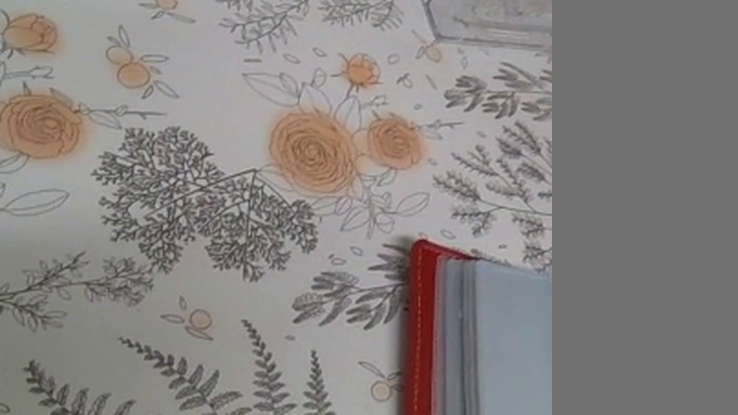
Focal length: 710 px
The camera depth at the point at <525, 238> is 32.6 cm.
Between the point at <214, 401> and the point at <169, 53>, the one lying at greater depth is the point at <169, 53>.
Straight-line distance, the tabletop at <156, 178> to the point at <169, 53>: 5.8 cm.
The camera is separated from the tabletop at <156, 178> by 27.7 cm.
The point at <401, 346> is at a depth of 27.8 cm.
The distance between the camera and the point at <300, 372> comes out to 26.0 cm.
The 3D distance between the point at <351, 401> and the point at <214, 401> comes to 5.2 cm.
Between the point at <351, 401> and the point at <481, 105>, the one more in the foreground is the point at <351, 401>.
